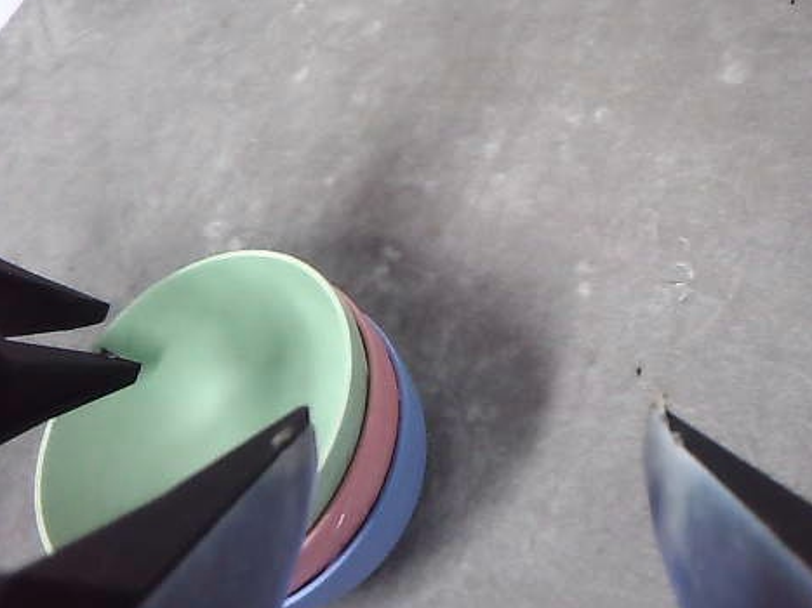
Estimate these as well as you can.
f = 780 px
Move the end effector until it points at the blue bowl at (388, 520) — how far in each direction, sideways and vertical?
3.8 centimeters left and 14.0 centimeters down to line up with the blue bowl at (388, 520).
How far must you still advance to be level with the green bowl at (246, 337)?
I'd say 22.3 centimeters.
What forward advance puts the fingertips level with the blue bowl at (388, 520)?
15.1 centimeters.
In which direction and by how much should the end effector translate sideways to align with the green bowl at (246, 337)?
Just about 11.2 centimeters left.
